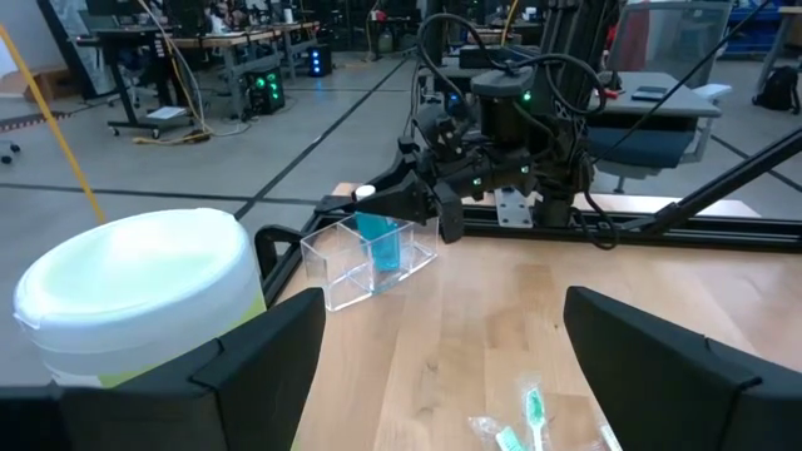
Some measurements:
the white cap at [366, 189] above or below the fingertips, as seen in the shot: above
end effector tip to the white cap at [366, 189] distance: 37 cm
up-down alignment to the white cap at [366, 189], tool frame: down by 6 cm
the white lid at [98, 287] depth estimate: 18 cm
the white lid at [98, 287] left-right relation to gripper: left
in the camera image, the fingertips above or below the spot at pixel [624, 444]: above
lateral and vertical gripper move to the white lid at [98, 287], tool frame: left by 14 cm; down by 3 cm
